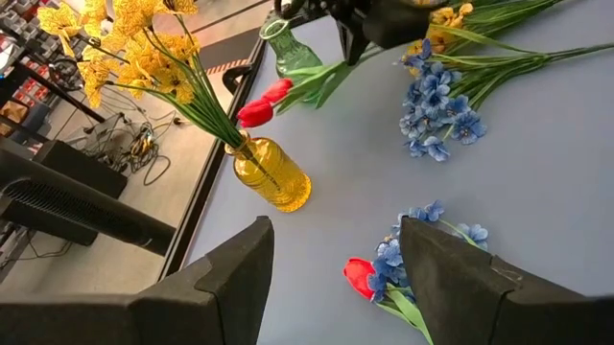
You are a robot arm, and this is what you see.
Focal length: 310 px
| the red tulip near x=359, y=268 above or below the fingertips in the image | Below. |
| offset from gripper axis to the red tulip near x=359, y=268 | Right 0.04 m, down 0.14 m. |
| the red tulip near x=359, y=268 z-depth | 0.31 m. |
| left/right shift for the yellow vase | Left 0.06 m. |
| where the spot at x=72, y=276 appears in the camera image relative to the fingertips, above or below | Below. |
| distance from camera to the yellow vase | 0.37 m. |
